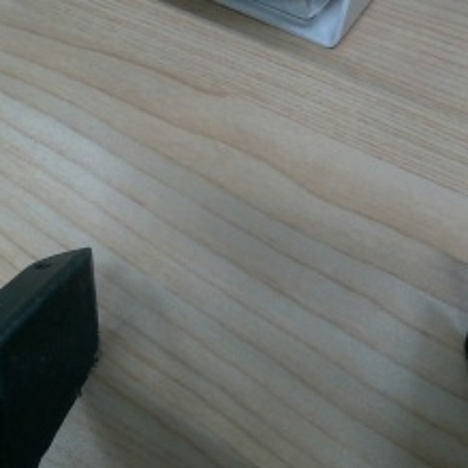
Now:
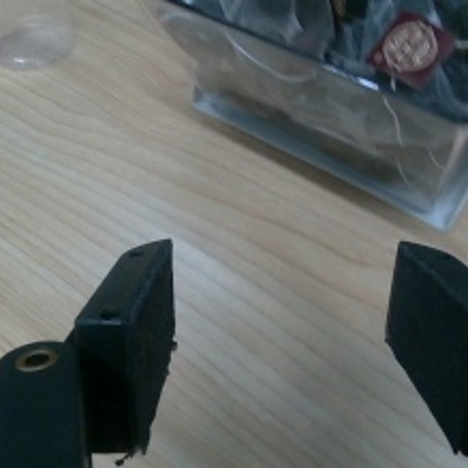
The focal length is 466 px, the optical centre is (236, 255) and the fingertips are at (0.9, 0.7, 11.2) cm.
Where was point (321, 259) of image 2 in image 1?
[164, 91]
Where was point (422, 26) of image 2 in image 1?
out of view
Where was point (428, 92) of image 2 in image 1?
out of view
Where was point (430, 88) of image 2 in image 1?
out of view
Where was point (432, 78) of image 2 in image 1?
out of view
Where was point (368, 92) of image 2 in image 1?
out of view
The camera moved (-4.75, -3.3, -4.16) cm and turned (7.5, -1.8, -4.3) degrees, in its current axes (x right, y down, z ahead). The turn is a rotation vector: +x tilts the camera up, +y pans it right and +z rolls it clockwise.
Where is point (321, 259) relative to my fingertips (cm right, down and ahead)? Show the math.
Same point in image 1: (164, 91)
Lens distortion: small
Without the rotation = (164, 91) rotated by (-7.5, 1.8, 4.3) degrees = (191, 153)
Disparity in x = 191 − 321 = -130 px
Pixels from centre = 191 − 236 = -45 px
Depth = (focal length × move right − pixels from centre × move ahead) ÷ disparity = (466 × (-4.75) − (-45) × (-4.16)) ÷ (-130) = (-2213.5 − 187.2) ÷ (-130) = -2400.7 ÷ (-130) = 18.5 cm
Right of the camera = (x − centre x) × depth ÷ focal length = (321 − 236) × 18.5 ÷ 466 = 3.4 cm
Down from the camera = (y − centre y) × depth ÷ focal length = (259 − 255) × 18.5 ÷ 466 = 0.2 cm
From the fingertips = (right, down, depth) − fingertips = (3.4, 0.2, 18.5) − (0.9, 0.7, 11.2) = (2.5, -0.5, 7.3) cm
Between the fingers? no
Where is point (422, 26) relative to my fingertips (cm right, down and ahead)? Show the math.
Same point in image 1: out of view, so can't triangulate
Depth by eye ≈ 13.7 cm
Right of the camera = (x − centre x) × depth ÷ focal length = (422 − 236) × 13.7 ÷ 466 = 5.5 cm
Down from the camera = (y − centre y) × depth ÷ focal length = (26 − 255) × 13.7 ÷ 466 = -6.7 cm
From the fingertips = (right, down, depth) − fingertips = (5.5, -6.7, 13.7) − (0.9, 0.7, 11.2) = (4.6, -7.4, 2.5) cm
Between the fingers? no
